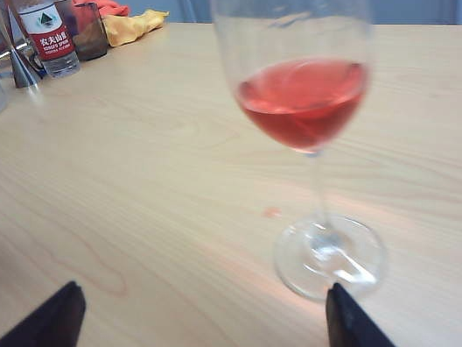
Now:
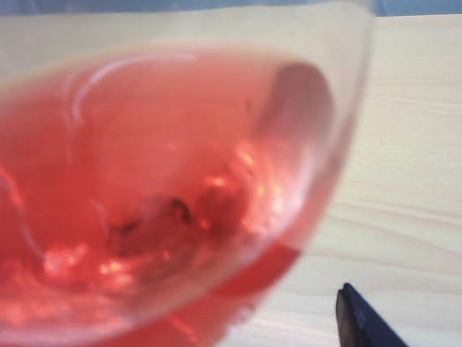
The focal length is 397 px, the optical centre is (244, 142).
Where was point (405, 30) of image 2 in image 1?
out of view
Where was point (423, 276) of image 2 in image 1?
[448, 194]
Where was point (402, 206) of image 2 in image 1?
[451, 160]
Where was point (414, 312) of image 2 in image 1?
[436, 209]
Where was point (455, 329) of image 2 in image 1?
[457, 218]
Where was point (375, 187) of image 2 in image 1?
[437, 148]
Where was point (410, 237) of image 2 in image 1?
[449, 175]
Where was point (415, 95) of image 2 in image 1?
out of view
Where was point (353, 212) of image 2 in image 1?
[417, 160]
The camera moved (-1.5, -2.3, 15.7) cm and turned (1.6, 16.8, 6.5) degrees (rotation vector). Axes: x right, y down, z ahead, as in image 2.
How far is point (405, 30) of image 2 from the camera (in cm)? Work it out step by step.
Same point in image 1: out of view, so can't triangulate
Depth ≈ 43.2 cm
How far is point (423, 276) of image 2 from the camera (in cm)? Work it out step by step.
Same point in image 1: (448, 194)
Lens distortion: small
Corrected for the turn = (448, 194) rotated by (-1.6, -16.8, -6.5) degrees = (322, 185)
Parallax in x = 322 - 423 = -101 px
Pixels from centre = 322 - 244 = 78 px
Depth = (focal length · move right - pixels from centre · move ahead) / parallax = (397 · (-1.5) - 78 · 15.7) / (-101) = (-595.5 - 1224.6) / (-101) = -1820.1 / (-101) = 18.0 cm
